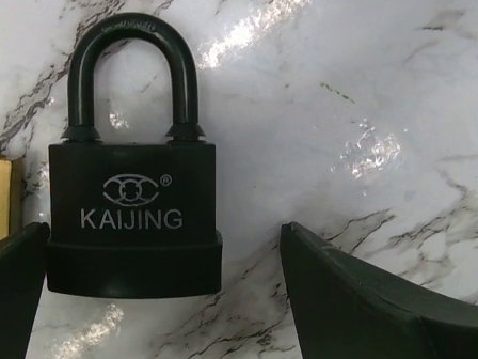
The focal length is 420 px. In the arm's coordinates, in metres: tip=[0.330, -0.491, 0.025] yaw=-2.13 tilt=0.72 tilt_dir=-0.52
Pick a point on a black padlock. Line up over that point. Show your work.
Black padlock: at (132, 212)
Going straight down, the gripper lands at: (164, 231)
Error right in the image ≈ -0.009 m
Error up in the image ≈ 0.012 m
Image right, in the arm's axes = (cos(yaw), sin(yaw)) = (cos(-2.13), sin(-2.13)) = (-0.531, -0.848)
Image up, in the arm's axes = (-sin(yaw), cos(yaw)) = (0.848, -0.531)
Move = error right × image right + error up × image up = -0.009 × (-0.531, -0.848) + 0.012 × (0.848, -0.531) = (0.015, 0.001) m
Goal = tip + move = (0.330, -0.491) + (0.015, 0.001) = (0.345, -0.490) m
Distance to move = √(0.015² + 0.001²) = 0.015 m
Lined up before the move (within 0.02 m)? 0.015 < 0.02, so yes
